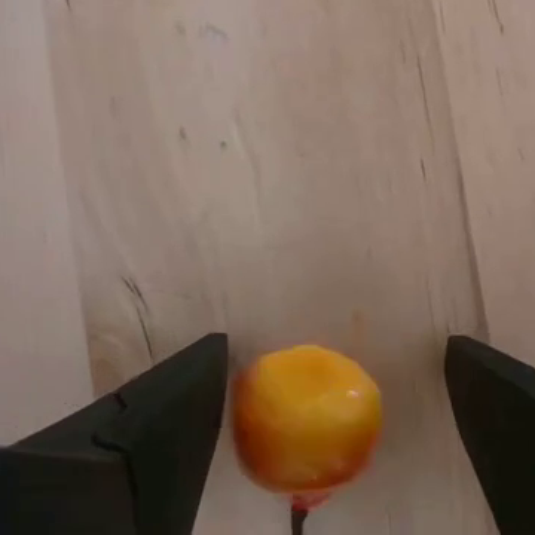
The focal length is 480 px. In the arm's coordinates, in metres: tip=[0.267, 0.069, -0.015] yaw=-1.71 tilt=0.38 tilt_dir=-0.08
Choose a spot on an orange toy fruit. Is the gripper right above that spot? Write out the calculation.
Orange toy fruit: at (305, 416)
Spot straight below the gripper: (346, 352)
Error right in the image ~ -0.009 m
Error up in the image ~ -0.008 m
Image right, in the arm's axes = (cos(yaw), sin(yaw)) = (cos(-1.71), sin(-1.71)) = (-0.139, -0.990)
Image up, in the arm's axes = (-sin(yaw), cos(yaw)) = (0.990, -0.139)
Move = error right * image right + error up * image up = -0.009 * (-0.139, -0.990) + (-0.008) * (0.990, -0.139) = (-0.007, 0.010) m
Goal = tip + move = (0.267, 0.069) + (-0.007, 0.010) = (0.260, 0.079) m
Distance to move = sqrt((-0.007)**2 + 0.010**2) = 0.012 m
Lined up (within 0.02 m)? 0.012 < 0.02, so yes
